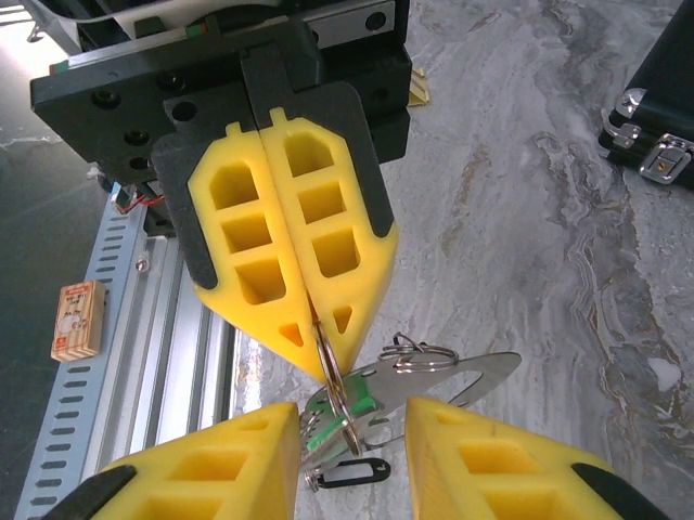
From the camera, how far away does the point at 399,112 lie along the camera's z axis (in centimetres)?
14.9

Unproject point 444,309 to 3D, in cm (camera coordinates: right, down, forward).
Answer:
(7.1, 3.6, 31.4)

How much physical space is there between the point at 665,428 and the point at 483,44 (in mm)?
399

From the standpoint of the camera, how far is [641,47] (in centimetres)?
43.2

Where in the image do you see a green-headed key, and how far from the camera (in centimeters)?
(354, 410), 10.9 centimeters

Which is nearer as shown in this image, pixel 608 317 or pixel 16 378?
pixel 608 317

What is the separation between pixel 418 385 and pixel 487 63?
42.4 cm

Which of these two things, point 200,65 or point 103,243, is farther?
point 103,243

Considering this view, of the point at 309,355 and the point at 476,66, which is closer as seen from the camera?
the point at 309,355

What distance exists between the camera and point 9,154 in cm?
45.0

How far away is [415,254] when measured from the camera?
0.340 meters

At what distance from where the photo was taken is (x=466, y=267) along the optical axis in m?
0.328

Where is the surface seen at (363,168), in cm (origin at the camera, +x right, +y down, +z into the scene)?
(0.4, -2.2, 10.2)

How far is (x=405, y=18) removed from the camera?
12.4 centimetres

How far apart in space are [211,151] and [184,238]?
0.022 meters

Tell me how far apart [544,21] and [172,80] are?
50.2cm

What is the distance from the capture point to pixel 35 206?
0.409 m

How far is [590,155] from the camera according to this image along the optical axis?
1.213 ft
